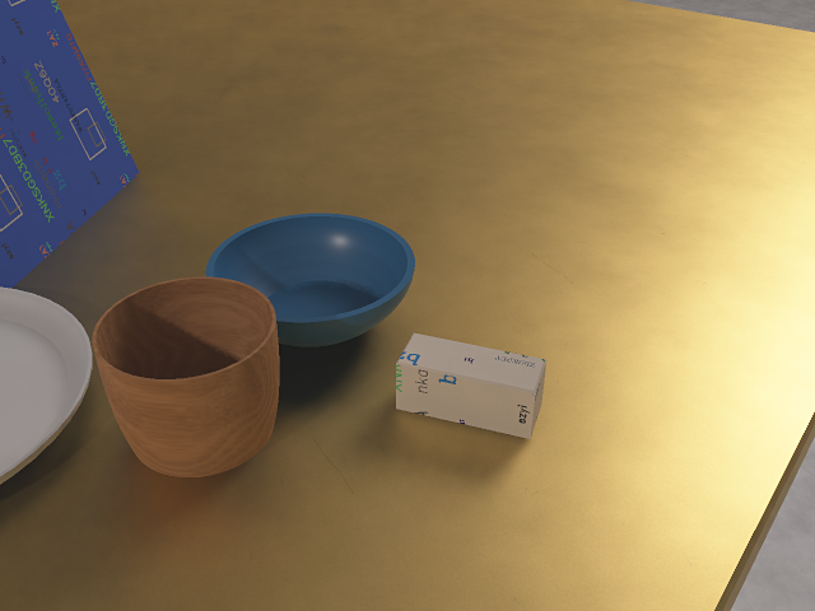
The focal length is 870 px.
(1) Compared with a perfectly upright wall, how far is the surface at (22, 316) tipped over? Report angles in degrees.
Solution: 64
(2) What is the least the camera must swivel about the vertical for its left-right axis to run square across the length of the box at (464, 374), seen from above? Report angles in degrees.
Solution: 71
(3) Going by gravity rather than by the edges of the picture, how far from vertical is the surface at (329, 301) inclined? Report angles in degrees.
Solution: 90
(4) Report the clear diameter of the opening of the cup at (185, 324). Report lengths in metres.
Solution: 0.062
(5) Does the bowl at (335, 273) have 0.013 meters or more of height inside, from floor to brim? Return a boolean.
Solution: true
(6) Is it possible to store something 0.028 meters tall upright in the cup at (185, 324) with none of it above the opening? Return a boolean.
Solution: true
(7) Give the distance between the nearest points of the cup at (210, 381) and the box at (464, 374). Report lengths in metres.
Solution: 0.044
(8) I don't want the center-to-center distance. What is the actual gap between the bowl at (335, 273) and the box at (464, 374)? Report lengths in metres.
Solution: 0.018
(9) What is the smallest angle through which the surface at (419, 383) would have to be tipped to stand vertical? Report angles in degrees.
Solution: 0
